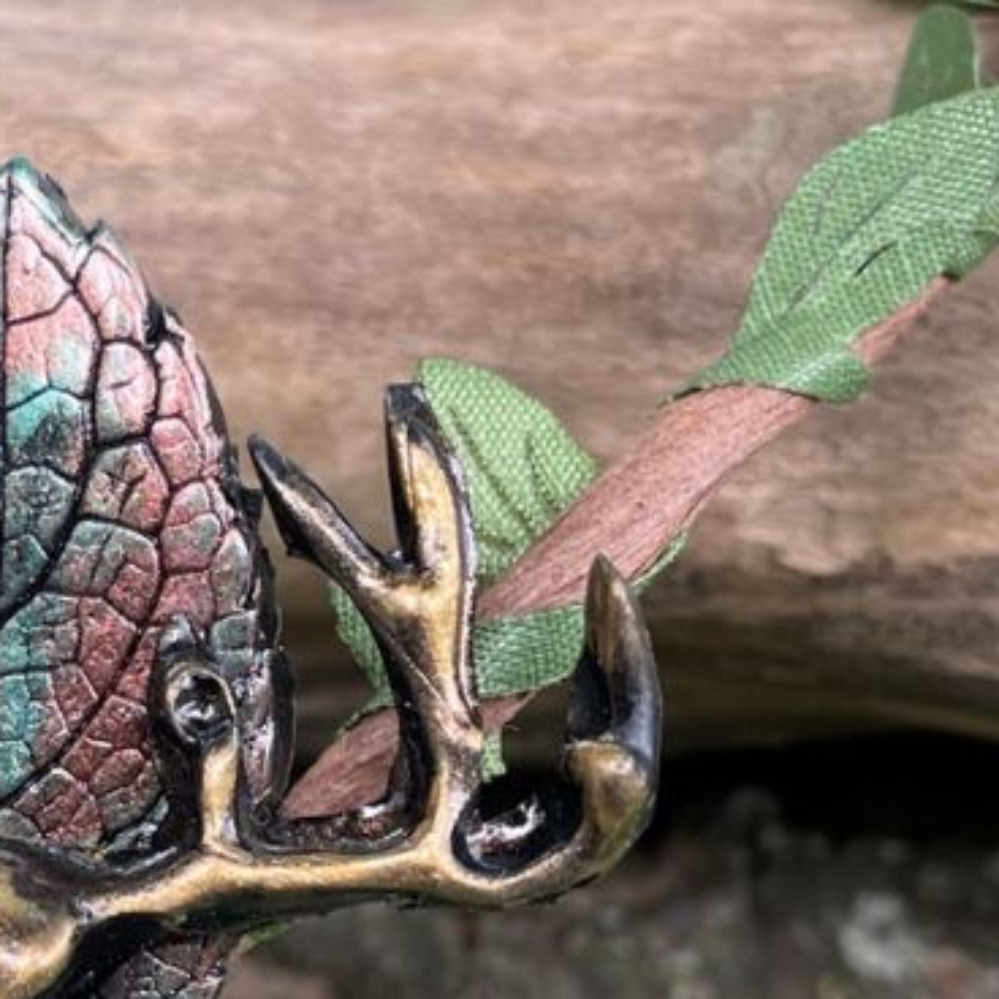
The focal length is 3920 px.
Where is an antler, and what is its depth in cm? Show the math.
Location: (432, 715)
Edge pixels: (101, 927), (620, 579)
Size in the image = √((620 - 101)² + (927 - 579)²) = 625 px
Actual size ≈ 3.7 cm
Depth = focal length · actual size / size in the image = 3920 · 3.7 / 625 = 23.2 cm
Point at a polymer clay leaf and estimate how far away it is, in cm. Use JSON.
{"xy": [4, 590], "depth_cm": 24.5}
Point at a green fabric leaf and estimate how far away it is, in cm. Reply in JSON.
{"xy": [886, 232], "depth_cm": 24.7}
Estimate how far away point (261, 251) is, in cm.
27.9
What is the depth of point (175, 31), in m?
0.285
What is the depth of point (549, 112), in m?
0.279
